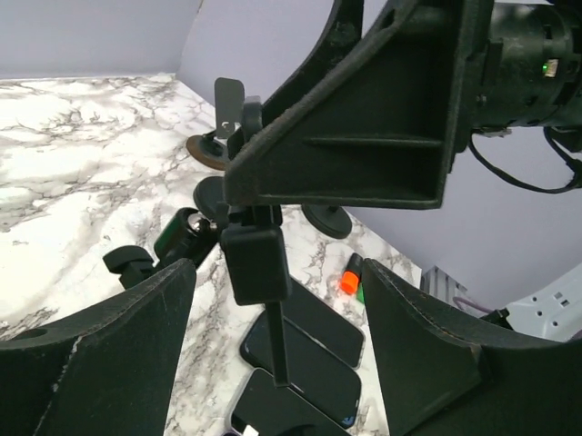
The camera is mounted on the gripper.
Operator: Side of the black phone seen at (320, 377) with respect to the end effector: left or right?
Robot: Right.
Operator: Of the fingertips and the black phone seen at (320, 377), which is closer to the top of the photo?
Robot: The fingertips are closer to the top edge than the black phone seen at (320, 377).
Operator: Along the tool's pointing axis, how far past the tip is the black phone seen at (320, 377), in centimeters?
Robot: Something like 4.3 cm.
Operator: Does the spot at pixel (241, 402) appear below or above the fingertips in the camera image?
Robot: In the camera image, the spot at pixel (241, 402) is below the fingertips.
